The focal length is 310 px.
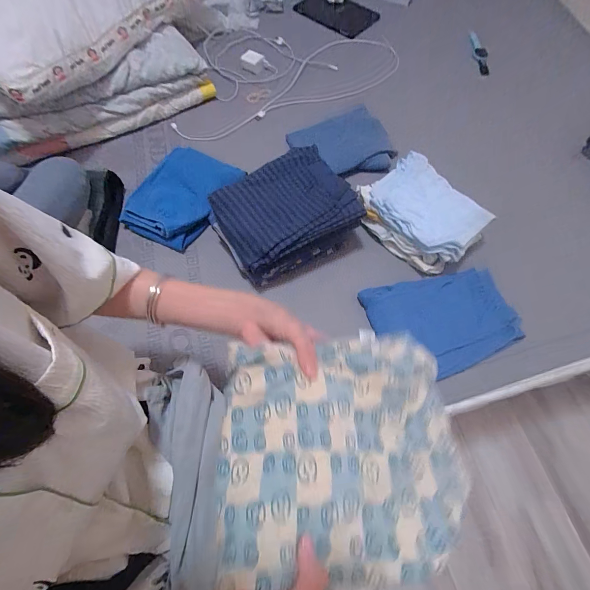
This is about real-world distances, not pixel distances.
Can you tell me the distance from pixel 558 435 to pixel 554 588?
0.401 m

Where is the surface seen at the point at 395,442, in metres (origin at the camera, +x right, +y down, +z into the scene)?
(0.093, 0.138, 0.282)

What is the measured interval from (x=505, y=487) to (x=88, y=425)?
1.206 m

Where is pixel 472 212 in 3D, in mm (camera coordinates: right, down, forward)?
(375, -172, 654)

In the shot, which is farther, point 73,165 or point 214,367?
point 73,165

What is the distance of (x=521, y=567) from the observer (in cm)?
84.6

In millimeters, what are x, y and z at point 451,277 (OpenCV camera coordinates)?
(327, -36, 641)

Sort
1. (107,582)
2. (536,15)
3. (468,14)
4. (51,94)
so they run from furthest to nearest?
(468,14) > (536,15) > (51,94) > (107,582)

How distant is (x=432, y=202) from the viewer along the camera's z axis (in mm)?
674

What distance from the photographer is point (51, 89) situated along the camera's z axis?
623 millimetres

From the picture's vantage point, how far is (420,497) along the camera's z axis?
264 millimetres

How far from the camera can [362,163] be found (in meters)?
0.760

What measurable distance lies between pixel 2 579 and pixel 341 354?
0.338 m

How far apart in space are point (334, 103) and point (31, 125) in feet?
2.424

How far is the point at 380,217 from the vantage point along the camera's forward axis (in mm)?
652

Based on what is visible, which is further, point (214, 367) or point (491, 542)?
point (491, 542)

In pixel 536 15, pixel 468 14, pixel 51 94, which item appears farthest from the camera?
pixel 468 14

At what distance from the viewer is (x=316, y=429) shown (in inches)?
10.11

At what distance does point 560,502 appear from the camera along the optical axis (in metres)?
0.920

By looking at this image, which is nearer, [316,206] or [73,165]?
[316,206]

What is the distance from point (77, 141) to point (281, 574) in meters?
0.906

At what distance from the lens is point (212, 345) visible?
1.843 ft

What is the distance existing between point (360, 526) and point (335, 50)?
3.889 ft
